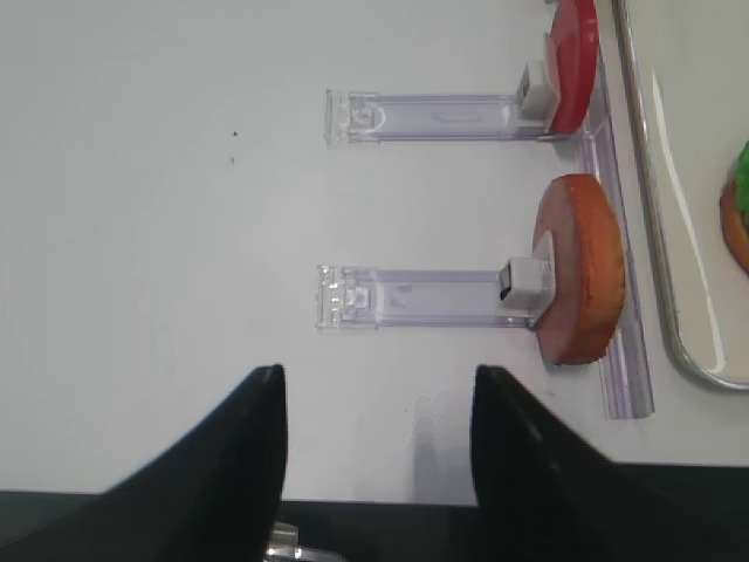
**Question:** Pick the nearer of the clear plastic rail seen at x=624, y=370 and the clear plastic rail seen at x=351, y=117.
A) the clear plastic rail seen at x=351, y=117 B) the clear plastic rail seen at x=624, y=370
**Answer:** B

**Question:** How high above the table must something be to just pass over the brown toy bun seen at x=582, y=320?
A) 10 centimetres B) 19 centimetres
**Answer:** A

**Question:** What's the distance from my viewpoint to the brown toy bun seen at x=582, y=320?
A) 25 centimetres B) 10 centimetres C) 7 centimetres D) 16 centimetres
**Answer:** A

